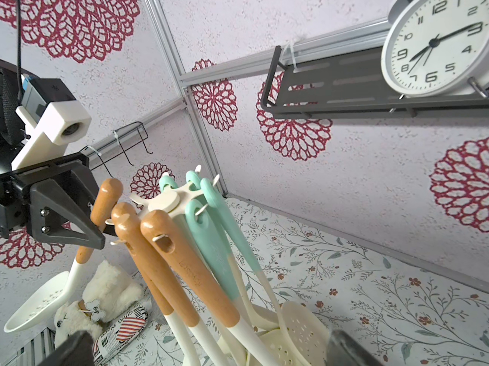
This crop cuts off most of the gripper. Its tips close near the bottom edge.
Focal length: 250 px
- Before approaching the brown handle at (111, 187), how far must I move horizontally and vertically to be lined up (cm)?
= left: 8.8 and up: 0.2
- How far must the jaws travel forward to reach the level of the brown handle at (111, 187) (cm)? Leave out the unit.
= 13.9
